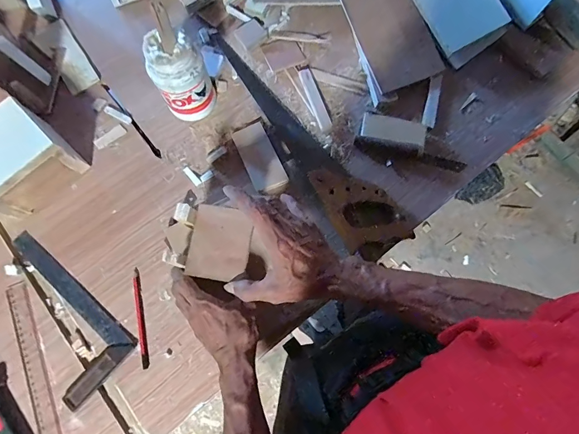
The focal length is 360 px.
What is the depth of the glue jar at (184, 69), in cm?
53.3
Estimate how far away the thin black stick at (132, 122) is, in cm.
59.5
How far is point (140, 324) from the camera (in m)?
0.515
